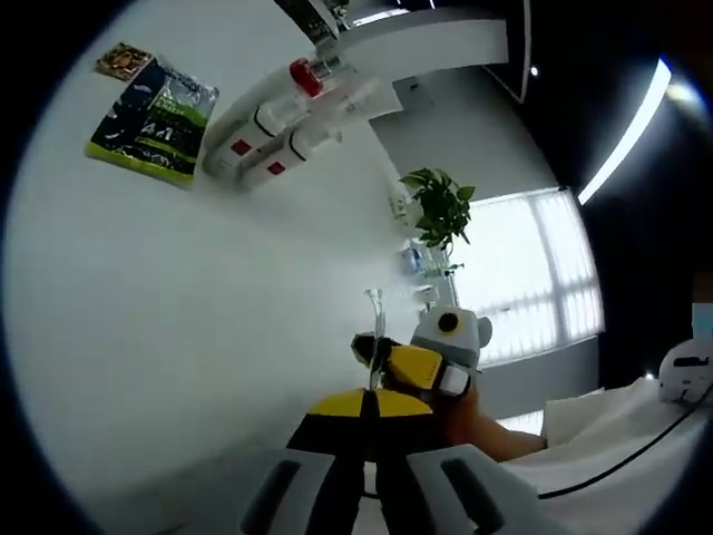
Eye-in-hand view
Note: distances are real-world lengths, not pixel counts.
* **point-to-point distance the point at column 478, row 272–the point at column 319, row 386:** 223.8 centimeters.
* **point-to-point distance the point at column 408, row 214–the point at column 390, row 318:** 52.5 centimeters.
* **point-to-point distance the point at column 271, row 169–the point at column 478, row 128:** 296.7 centimeters.
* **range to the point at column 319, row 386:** 27.7 centimeters.
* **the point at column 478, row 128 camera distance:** 214.3 centimeters.
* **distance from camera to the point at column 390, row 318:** 60.5 centimeters.
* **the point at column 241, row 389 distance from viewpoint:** 17.4 centimeters.
